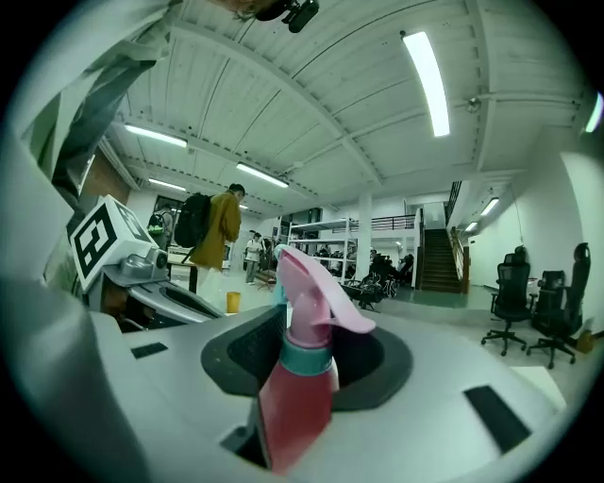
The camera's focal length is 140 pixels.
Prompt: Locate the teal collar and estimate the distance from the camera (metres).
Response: (x=308, y=360), 0.07 m

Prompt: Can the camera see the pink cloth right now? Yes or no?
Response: no

